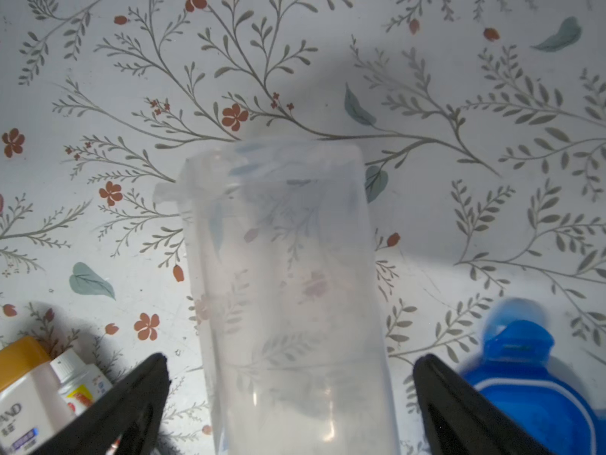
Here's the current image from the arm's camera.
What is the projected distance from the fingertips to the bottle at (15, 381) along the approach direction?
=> Around 24 millimetres.
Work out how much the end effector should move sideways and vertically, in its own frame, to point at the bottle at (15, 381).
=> Left 153 millimetres, then down 46 millimetres.
